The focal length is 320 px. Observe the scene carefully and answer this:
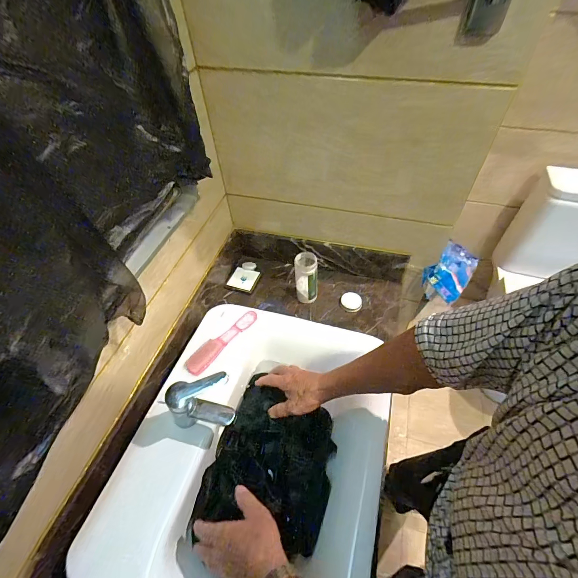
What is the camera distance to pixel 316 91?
2.102ft

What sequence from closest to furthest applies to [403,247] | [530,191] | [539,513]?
1. [539,513]
2. [403,247]
3. [530,191]

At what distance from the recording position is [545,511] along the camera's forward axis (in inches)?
9.31

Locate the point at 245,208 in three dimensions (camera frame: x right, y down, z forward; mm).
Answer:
(-124, -230, 902)

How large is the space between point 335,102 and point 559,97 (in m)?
0.879

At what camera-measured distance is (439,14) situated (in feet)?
1.704

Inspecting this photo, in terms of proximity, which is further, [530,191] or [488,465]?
[530,191]

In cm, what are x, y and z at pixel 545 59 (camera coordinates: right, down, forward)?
(73.5, -65.8, 90.6)

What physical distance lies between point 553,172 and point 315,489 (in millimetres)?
1297

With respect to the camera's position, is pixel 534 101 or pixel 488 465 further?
pixel 534 101

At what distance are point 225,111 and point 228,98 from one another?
0.108ft

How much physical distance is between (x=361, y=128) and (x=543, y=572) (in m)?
0.717

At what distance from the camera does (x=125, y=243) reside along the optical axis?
530 mm

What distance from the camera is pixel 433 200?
2.478 feet

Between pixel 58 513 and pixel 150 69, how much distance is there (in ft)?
2.523

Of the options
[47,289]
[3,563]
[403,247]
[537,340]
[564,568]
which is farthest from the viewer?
[403,247]

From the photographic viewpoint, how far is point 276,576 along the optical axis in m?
0.379

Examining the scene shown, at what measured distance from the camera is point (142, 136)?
1.634 ft

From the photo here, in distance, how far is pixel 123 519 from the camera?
51.6cm

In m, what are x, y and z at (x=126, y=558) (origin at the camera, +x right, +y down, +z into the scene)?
(-0.247, 0.409, 0.480)

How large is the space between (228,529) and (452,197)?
2.582 feet

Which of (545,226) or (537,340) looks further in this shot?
(545,226)

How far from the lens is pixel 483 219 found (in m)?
1.355
